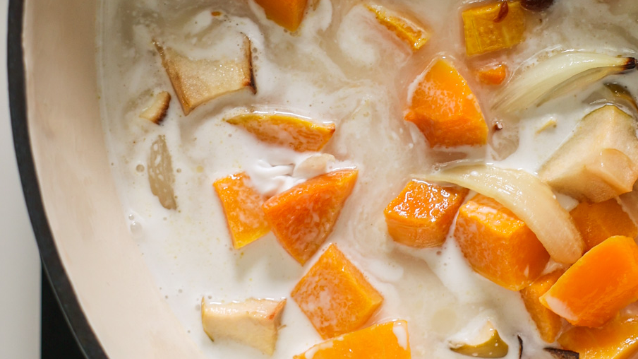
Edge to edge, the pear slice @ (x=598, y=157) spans 1.1 inches.
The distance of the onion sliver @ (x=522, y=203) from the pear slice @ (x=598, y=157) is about 1.1 inches.
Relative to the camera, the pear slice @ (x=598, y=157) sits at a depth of 14.0 inches.
